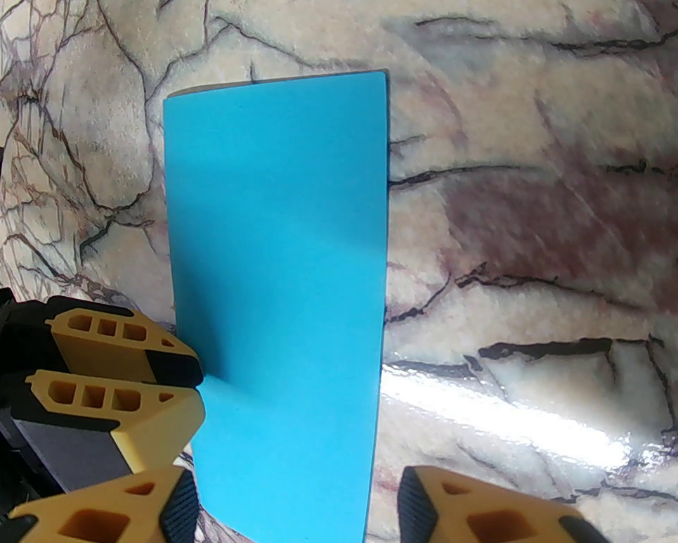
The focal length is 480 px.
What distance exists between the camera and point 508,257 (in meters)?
0.11

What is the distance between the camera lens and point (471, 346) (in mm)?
121

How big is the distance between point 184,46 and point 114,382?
12.8 centimetres

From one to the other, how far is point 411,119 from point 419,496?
0.09m

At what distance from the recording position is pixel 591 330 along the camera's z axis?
0.10 meters

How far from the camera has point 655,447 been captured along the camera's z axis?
9.4 centimetres

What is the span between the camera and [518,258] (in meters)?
0.11

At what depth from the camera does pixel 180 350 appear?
179mm

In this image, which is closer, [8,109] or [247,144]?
[247,144]

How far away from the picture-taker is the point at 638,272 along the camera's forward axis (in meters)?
0.09

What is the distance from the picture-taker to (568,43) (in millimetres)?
89

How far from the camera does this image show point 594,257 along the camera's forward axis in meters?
0.10

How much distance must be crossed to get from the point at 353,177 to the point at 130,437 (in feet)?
0.34

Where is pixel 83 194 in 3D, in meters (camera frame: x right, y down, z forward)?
(-0.138, -0.041, 0.228)

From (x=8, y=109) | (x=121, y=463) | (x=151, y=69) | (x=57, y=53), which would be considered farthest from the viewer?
(x=8, y=109)

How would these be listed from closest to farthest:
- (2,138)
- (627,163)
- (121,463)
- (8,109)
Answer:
(627,163)
(121,463)
(8,109)
(2,138)

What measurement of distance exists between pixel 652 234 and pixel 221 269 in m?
0.14

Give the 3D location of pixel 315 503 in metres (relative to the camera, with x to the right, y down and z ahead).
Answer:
(-0.008, 0.092, 0.171)

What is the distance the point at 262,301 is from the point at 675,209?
131 millimetres

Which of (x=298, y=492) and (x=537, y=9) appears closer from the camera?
(x=537, y=9)

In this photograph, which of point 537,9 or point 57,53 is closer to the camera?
point 537,9

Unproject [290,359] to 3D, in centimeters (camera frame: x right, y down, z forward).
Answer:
(-1.6, 3.0, 16.0)

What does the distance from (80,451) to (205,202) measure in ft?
0.33
